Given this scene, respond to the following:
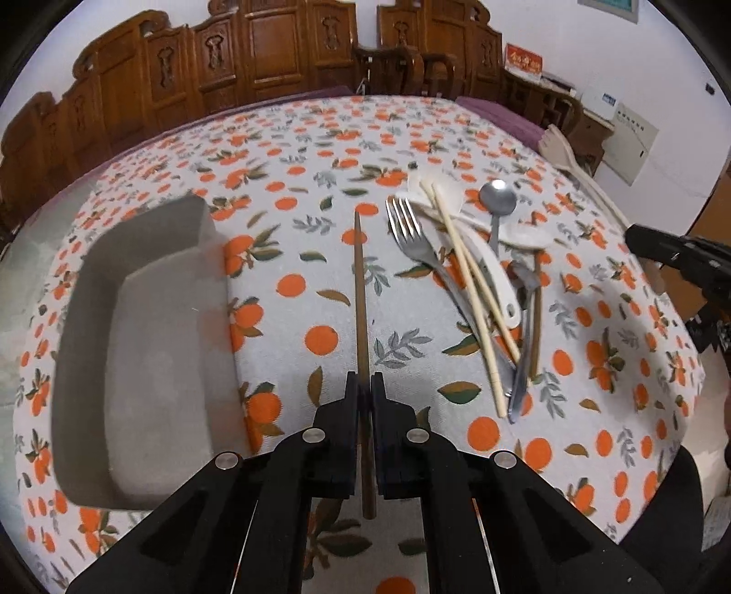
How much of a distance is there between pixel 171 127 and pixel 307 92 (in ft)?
1.959

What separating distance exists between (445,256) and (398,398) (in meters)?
0.123

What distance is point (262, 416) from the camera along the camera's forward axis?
0.472ft

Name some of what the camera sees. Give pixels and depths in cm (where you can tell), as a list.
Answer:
- metal fork (411,238): 22.6 cm
- white ladle spoon (494,274): 18.4 cm
- dark brown chopstick (359,293)
- grey rectangular tray (137,347): 15.6 cm
- metal spoon (498,201): 25.2 cm
- white fork (567,160)

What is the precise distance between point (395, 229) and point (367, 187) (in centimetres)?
7.7

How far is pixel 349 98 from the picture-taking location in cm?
49.2

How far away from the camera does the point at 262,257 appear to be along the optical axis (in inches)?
8.26

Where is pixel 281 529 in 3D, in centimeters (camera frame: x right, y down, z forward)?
(-1.8, 4.7, 4.5)

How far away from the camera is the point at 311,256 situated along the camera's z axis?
0.697 feet

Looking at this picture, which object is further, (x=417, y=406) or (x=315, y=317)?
(x=315, y=317)

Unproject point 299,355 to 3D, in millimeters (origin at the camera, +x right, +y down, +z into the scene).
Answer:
(-39, 27, 166)

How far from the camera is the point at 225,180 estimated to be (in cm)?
27.9

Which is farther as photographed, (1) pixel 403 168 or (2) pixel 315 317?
(1) pixel 403 168

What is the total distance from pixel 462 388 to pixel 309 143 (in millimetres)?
357

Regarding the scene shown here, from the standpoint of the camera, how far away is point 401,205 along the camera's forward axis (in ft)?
0.754

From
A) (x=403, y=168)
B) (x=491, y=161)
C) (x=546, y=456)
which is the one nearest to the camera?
(x=546, y=456)

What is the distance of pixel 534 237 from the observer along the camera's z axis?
0.740ft

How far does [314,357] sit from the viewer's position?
16.6 centimetres
